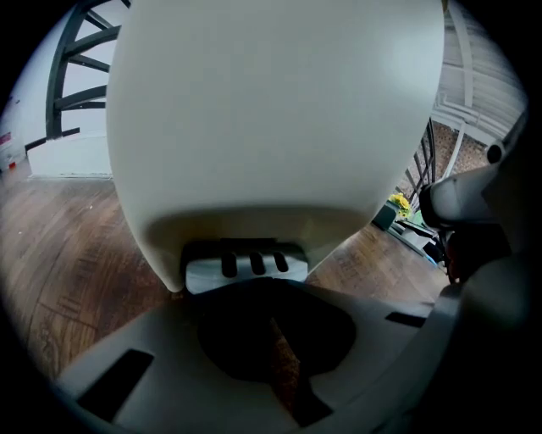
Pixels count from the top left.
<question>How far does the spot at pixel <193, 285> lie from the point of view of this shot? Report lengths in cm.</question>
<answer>approx. 9.7 centimetres</answer>
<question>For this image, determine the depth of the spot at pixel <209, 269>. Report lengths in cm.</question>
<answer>approx. 9.8 centimetres</answer>
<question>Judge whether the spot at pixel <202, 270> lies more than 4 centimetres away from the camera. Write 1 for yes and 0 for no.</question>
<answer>1</answer>
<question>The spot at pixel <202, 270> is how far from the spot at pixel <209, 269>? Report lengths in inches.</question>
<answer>approx. 0.3 inches</answer>
